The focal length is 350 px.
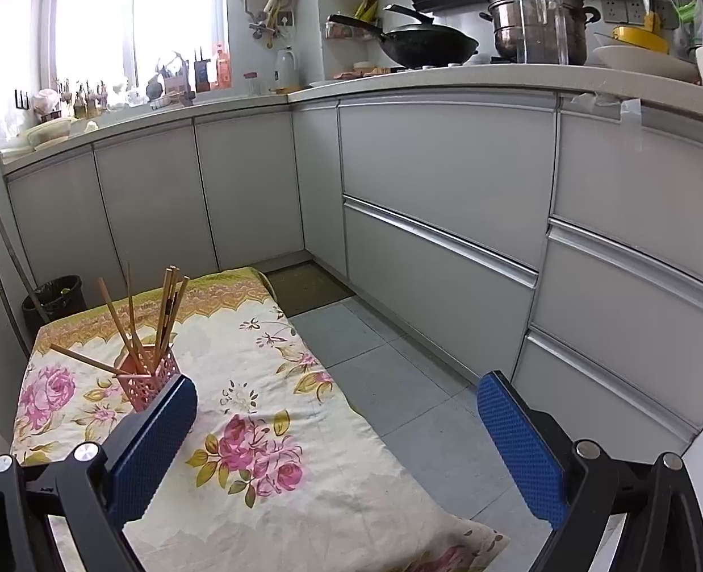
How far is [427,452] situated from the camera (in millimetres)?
733

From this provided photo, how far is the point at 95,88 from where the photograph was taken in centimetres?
123.4

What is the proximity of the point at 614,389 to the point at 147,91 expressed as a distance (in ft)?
7.036

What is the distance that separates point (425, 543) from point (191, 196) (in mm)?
1326

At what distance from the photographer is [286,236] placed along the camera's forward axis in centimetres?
153.1

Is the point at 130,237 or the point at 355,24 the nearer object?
the point at 355,24

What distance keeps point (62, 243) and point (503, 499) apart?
1607mm

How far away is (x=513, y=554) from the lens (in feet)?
1.557

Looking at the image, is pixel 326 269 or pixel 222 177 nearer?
pixel 222 177

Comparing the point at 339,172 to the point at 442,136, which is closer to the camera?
the point at 442,136

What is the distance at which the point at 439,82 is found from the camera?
61.6 cm

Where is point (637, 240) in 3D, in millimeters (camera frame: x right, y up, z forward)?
(435, 66, 395)

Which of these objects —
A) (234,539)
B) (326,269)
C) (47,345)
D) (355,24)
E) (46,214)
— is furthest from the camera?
(326,269)

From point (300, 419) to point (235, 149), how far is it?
1.135 metres

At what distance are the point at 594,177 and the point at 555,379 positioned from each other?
0.397 m

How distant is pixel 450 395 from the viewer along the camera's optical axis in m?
0.889

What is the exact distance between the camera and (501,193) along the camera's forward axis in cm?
61.4

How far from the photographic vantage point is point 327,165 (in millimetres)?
1186

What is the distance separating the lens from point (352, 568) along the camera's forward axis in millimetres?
266

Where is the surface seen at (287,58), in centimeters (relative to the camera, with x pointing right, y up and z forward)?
(-32.9, 120.9, 155.7)

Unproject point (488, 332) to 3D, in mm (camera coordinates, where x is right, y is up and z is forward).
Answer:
(312, -106, 753)

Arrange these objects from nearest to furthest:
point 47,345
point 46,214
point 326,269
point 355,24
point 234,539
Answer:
point 234,539 → point 47,345 → point 355,24 → point 46,214 → point 326,269

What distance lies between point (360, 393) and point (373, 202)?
0.544 meters
